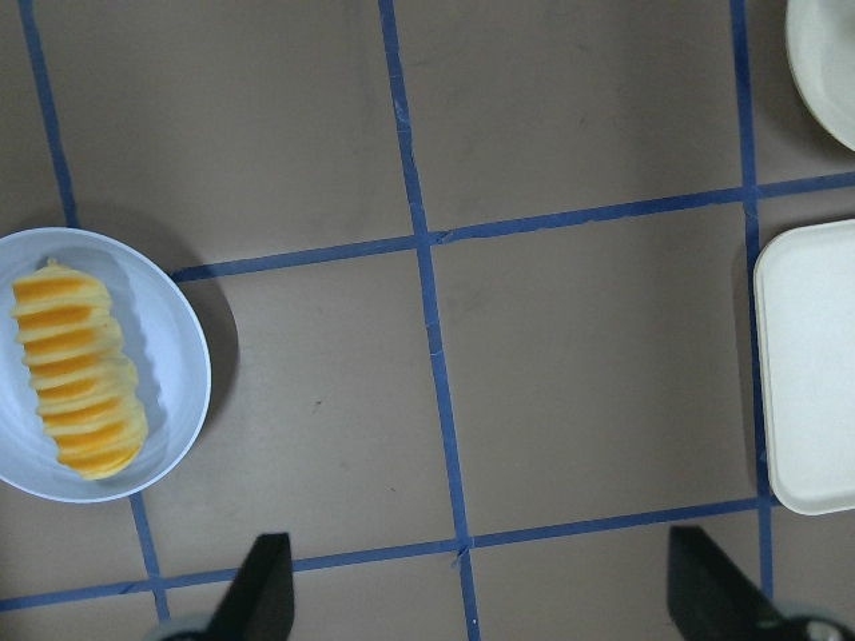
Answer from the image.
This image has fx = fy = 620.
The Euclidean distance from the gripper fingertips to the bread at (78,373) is 36.1 centimetres.
